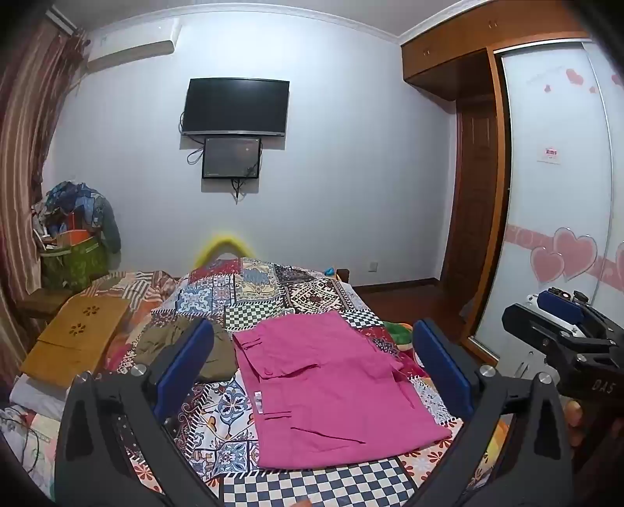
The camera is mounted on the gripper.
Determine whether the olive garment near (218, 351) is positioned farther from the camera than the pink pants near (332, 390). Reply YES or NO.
YES
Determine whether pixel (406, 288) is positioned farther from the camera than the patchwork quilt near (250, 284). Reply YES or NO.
YES
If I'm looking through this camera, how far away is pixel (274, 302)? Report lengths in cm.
around 79.0 cm
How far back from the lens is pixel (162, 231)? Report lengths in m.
around 1.472 m
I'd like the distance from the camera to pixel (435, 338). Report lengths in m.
around 0.095 m
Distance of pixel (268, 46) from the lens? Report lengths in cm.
around 130.1 cm
